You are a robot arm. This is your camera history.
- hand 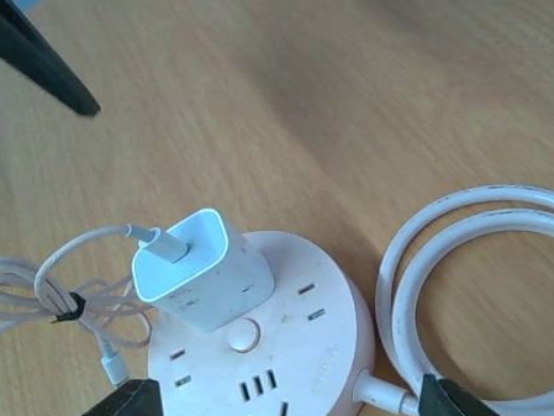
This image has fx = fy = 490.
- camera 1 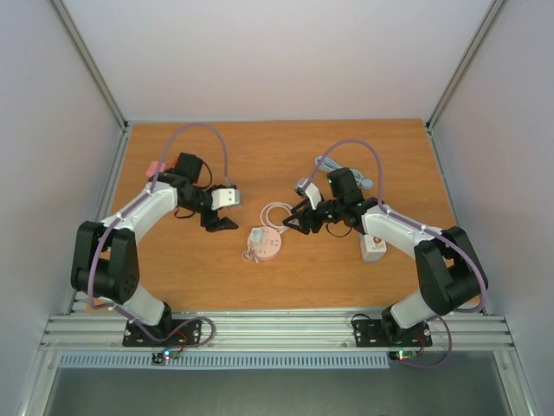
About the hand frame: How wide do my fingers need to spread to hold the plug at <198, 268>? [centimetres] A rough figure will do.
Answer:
5 centimeters or so.
